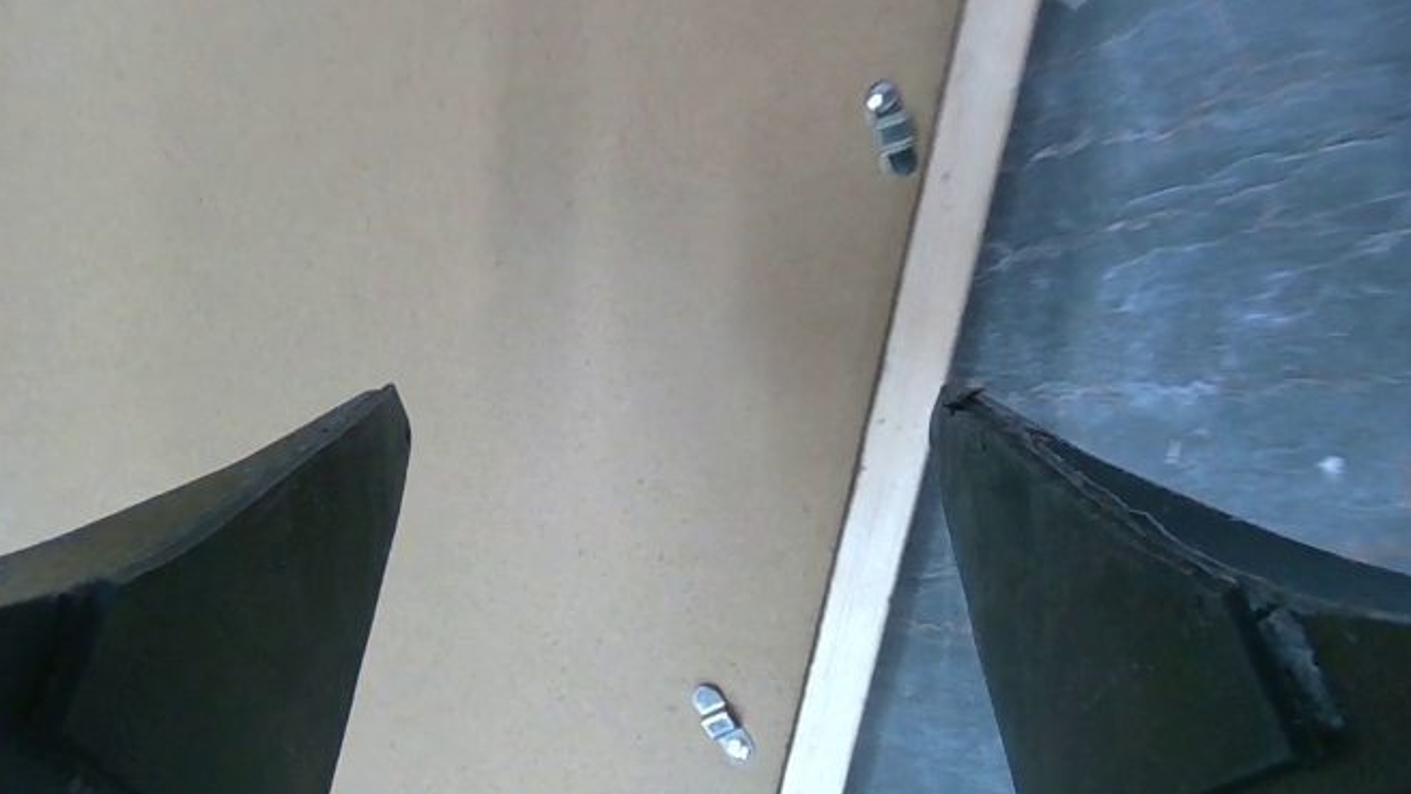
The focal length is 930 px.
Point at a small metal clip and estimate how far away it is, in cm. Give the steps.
Location: (723, 730)
Edges: (696, 688), (745, 761)
Apparent size = √((745 − 696)² + (761 − 688)²) = 88 px
Physical size ≈ 2.4 cm
Depth = focal length × physical size ÷ apparent size = 930 × 2.4 ÷ 88 = 25.4 cm
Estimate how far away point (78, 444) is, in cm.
30.8
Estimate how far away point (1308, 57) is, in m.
0.20
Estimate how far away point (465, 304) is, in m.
0.27
